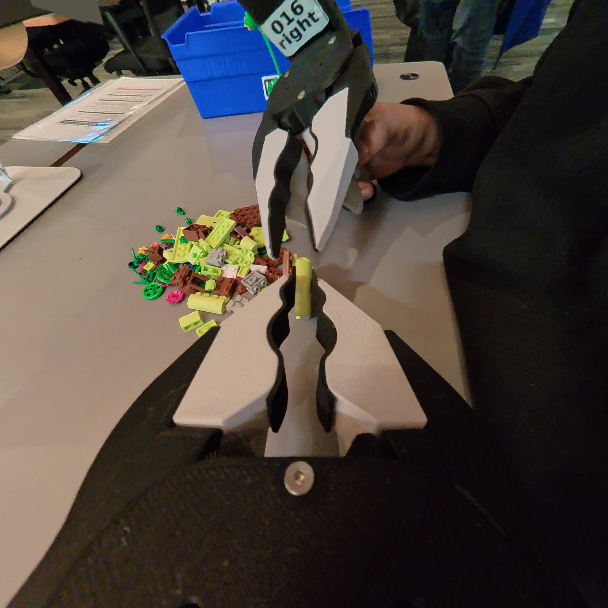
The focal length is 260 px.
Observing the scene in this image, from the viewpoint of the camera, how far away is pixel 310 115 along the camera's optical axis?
18.5cm

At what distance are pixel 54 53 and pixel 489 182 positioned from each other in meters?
2.753

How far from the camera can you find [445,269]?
216 millimetres

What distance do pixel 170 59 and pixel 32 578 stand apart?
2271 mm

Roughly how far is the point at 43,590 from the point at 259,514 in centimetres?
3.4

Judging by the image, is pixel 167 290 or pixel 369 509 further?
pixel 167 290

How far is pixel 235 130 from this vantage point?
402 millimetres

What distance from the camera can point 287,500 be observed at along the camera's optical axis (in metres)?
0.047

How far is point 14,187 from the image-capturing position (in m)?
0.354

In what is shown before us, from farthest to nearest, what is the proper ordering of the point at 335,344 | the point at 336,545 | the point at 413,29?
1. the point at 413,29
2. the point at 335,344
3. the point at 336,545

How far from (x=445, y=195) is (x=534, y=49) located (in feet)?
11.132

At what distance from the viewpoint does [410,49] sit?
131.3 centimetres

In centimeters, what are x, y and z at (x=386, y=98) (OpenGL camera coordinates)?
(13.6, 33.8, -42.0)

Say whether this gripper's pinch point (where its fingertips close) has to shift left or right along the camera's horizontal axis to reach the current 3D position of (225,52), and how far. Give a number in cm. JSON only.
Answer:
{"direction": "left", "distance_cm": 11.0}

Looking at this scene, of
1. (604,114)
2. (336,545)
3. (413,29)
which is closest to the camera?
(336,545)

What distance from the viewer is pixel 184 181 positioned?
1.094 feet

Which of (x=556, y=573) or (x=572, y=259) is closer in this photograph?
(x=556, y=573)

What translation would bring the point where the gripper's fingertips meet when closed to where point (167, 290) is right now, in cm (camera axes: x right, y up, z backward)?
(-12.5, -0.2, -8.2)

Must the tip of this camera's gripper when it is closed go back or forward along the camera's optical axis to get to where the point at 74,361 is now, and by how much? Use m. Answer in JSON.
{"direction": "forward", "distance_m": 0.049}

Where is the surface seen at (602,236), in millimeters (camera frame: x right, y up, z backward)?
(152, 34, -130)

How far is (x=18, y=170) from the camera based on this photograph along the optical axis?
0.382 metres

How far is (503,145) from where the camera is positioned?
0.195 meters

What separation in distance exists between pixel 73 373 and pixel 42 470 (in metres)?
0.064

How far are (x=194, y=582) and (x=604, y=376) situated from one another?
6.56 inches

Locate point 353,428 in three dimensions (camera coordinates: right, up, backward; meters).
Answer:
(0.013, -0.033, -0.068)

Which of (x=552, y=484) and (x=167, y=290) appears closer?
(x=552, y=484)

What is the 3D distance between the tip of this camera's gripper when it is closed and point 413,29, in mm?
1784
